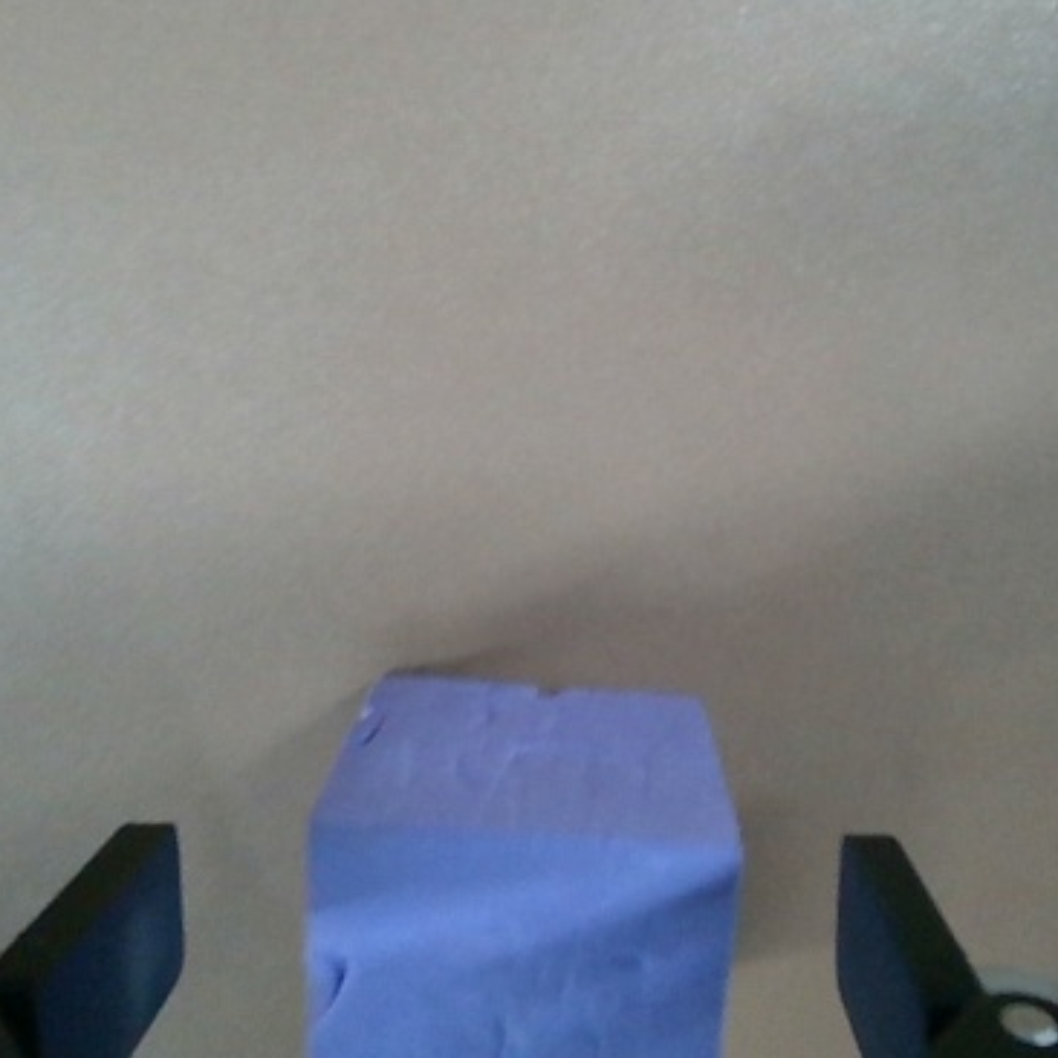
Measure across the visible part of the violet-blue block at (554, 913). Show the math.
Real size: about 5.6 cm
Opposite edges: (310, 913), (735, 913)
Apparent size = 735 - 310 = 425 px
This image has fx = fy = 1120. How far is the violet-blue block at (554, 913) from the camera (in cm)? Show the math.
Depth = focal length * real size / apparent size = 1120 * 5.6 / 425 = 14.8 cm
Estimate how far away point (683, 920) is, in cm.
14.6
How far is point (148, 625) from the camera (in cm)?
20.5
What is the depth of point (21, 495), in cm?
20.0
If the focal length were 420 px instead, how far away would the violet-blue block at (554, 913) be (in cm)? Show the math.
Depth = focal length * real size / apparent size = 420 * 5.6 / 425 = 5.5 cm
